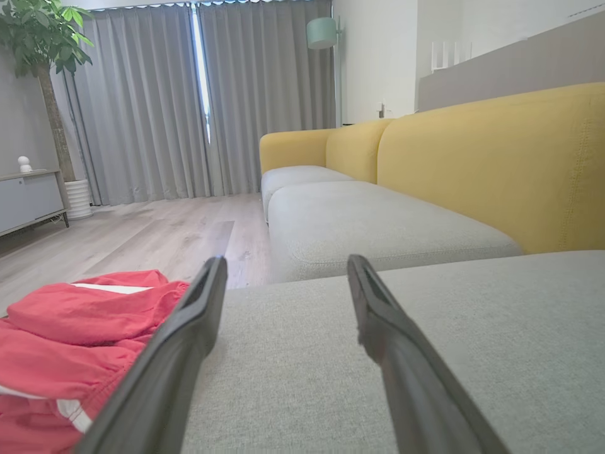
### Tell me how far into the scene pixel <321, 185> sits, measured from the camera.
Approximately 1.5m.

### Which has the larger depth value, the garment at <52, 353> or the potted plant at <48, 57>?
The potted plant.

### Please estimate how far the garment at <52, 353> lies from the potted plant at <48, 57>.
Approximately 3.5m.

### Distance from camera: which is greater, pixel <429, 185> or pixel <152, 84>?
Pixel <152, 84>.

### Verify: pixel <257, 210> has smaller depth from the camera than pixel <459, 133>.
No.

